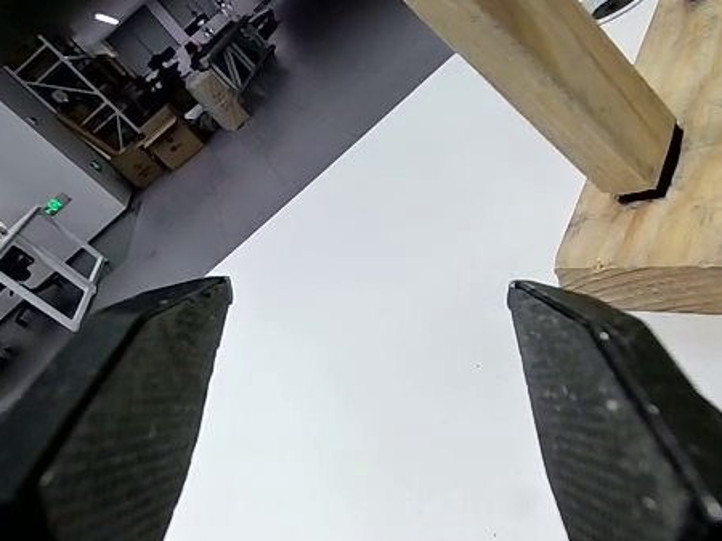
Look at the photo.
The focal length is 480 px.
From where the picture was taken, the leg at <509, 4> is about 146 mm away.
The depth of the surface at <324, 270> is 344 mm.
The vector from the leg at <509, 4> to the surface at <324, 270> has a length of 225 mm.
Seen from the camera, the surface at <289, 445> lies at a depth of 245 mm.
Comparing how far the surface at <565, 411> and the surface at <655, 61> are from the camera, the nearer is the surface at <565, 411>.
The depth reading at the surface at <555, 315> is 78 mm.
